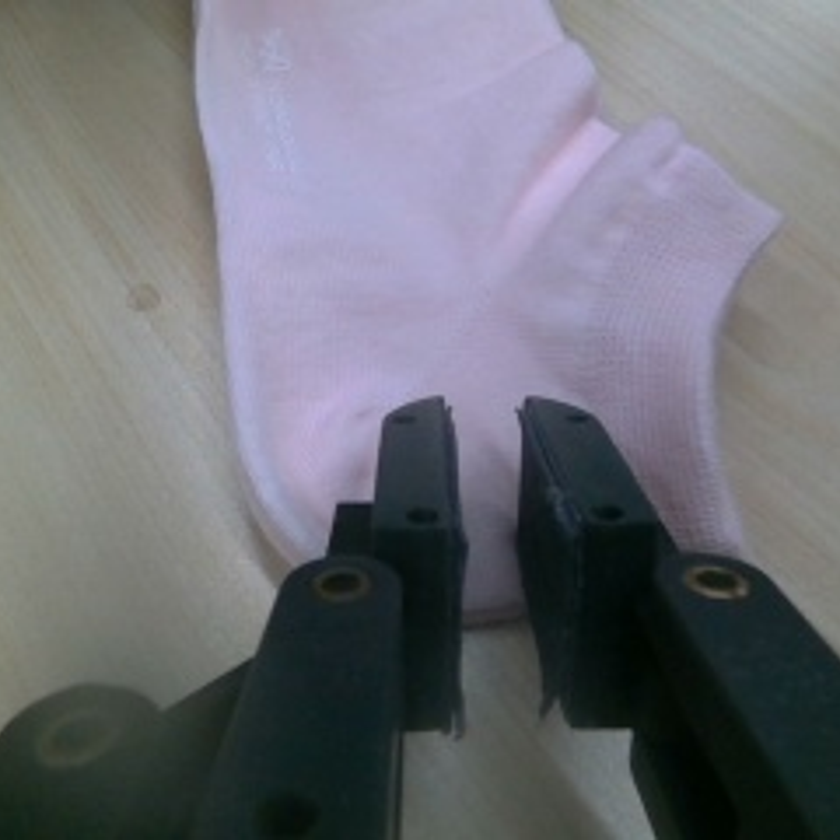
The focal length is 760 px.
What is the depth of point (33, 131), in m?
0.159
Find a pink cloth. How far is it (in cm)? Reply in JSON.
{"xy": [484, 253], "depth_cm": 13.4}
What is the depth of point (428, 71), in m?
0.169
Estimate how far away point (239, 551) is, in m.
0.110
